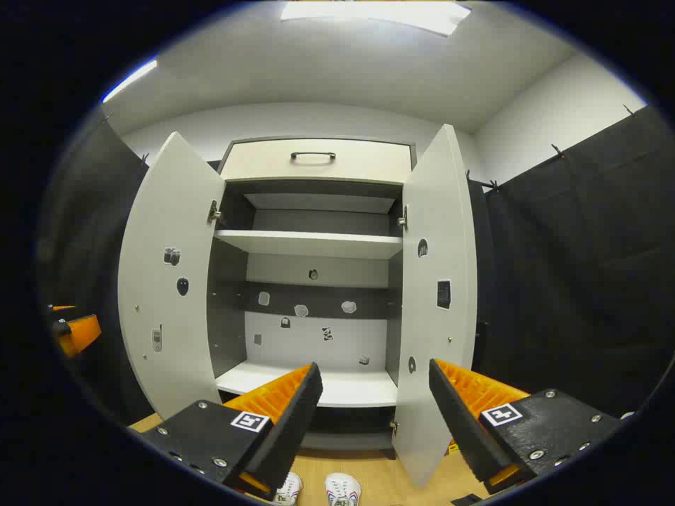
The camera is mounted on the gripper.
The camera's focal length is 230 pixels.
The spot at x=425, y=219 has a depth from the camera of 38 cm.
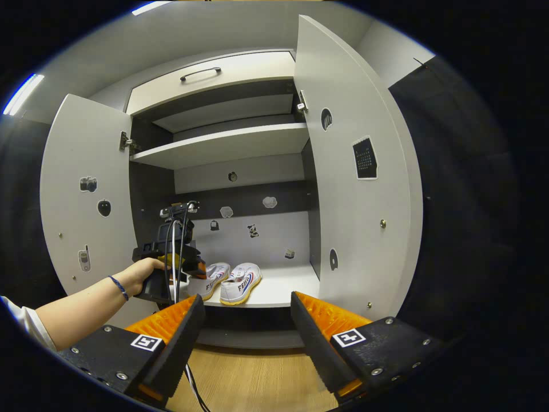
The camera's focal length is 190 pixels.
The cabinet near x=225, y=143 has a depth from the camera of 45 cm.
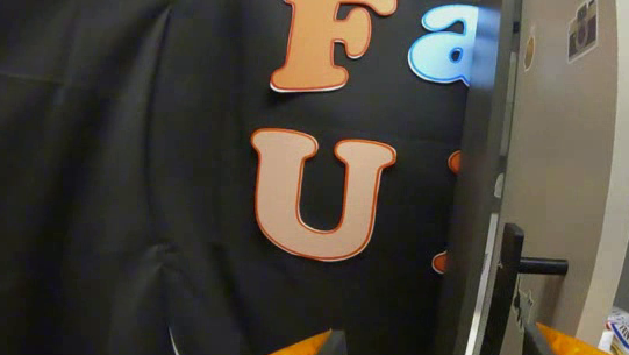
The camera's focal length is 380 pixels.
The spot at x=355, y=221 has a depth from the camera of 82 cm.
